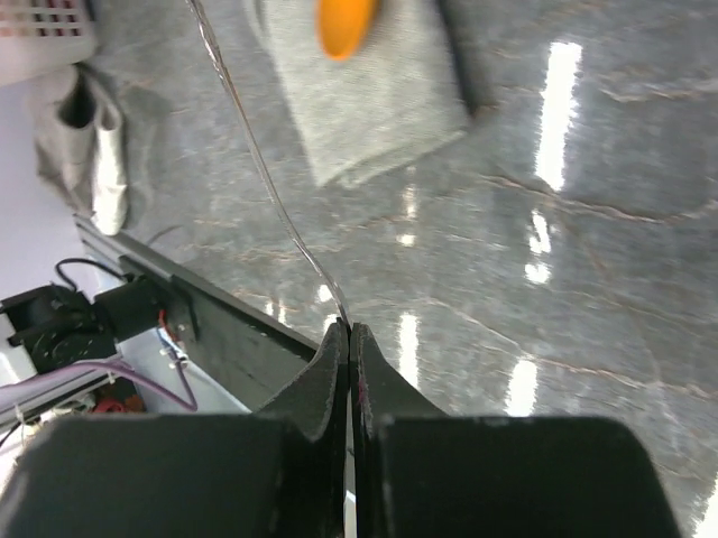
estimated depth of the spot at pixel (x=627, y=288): 16.0cm.
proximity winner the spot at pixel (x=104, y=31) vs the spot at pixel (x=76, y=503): The spot at pixel (x=76, y=503).
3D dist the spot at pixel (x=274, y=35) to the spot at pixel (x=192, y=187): 20.3cm.
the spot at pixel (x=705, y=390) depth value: 15.4cm.
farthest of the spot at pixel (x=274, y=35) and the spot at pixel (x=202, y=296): The spot at pixel (x=202, y=296).
